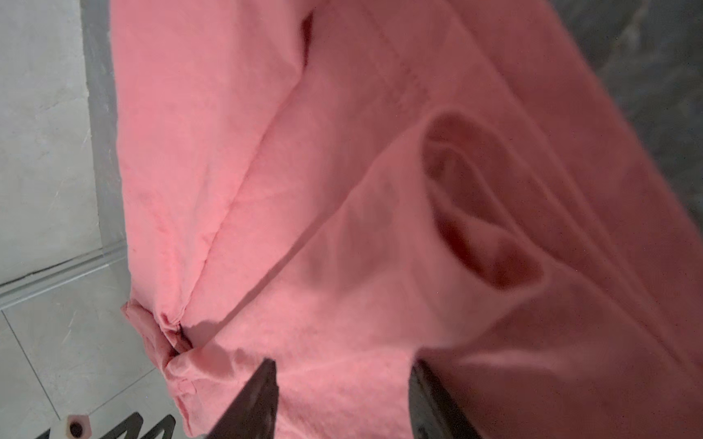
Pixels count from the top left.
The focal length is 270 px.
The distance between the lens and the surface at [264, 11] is seven centimetres.
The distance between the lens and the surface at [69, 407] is fifty-five centimetres.
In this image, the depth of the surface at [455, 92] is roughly six centimetres.
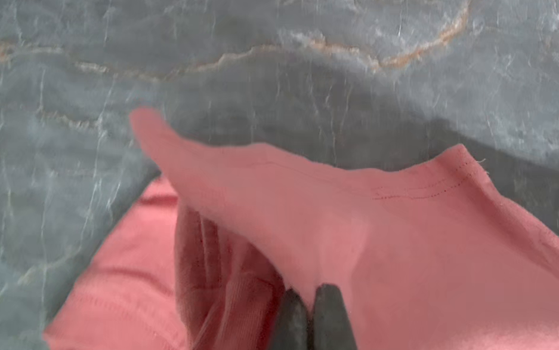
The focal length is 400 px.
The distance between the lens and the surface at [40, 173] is twenty centimetres.
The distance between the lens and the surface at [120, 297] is twenty centimetres.
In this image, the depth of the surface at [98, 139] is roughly twenty-one centimetres.
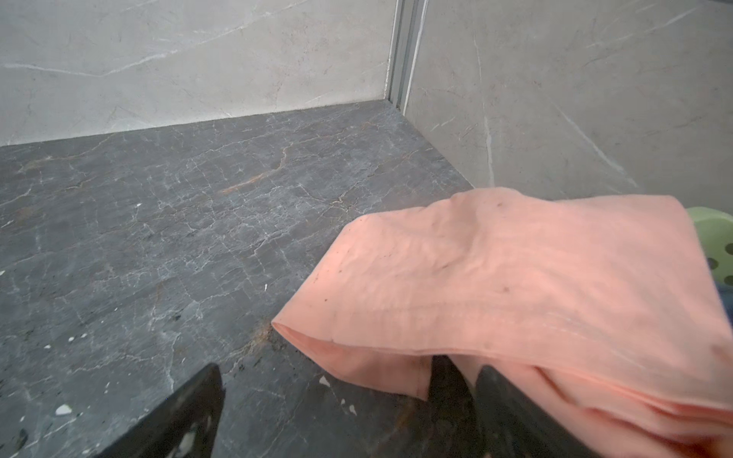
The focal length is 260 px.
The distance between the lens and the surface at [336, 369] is eighteen centimetres.
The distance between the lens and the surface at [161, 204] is twenty-seven centimetres.
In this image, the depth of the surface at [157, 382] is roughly seventeen centimetres.
